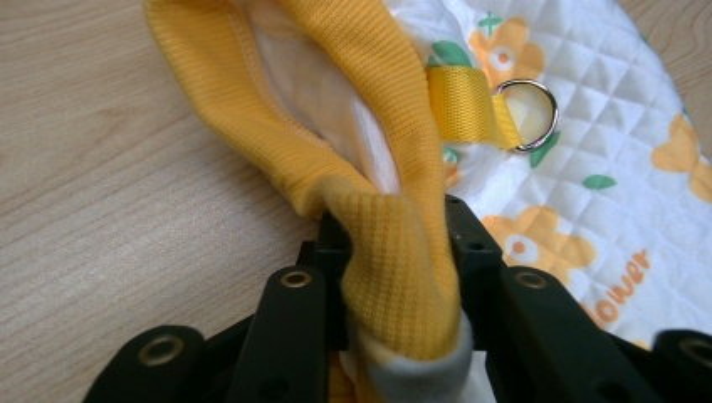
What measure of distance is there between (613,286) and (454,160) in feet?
0.188

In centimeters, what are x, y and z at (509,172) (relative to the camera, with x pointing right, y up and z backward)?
(4.7, 0.9, -11.1)

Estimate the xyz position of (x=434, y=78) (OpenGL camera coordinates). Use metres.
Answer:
(0.021, 0.034, -0.100)

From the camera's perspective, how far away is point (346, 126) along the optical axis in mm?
88

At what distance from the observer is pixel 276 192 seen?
0.115 m

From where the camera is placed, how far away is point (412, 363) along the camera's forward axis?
0.066m

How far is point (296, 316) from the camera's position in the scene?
0.062 m

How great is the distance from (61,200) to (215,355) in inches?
2.98

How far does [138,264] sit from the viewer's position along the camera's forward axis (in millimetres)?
100

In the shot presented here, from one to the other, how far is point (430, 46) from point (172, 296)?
0.095m

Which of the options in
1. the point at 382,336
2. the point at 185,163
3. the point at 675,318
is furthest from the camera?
the point at 185,163

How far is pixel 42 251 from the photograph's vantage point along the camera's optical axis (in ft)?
0.318

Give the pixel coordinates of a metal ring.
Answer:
(531, 115)

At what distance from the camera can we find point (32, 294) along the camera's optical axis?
0.306 feet

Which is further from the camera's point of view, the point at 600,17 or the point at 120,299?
the point at 600,17

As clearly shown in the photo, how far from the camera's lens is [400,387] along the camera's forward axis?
2.61 inches

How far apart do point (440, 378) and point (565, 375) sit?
0.023 metres

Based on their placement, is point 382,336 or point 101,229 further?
point 101,229
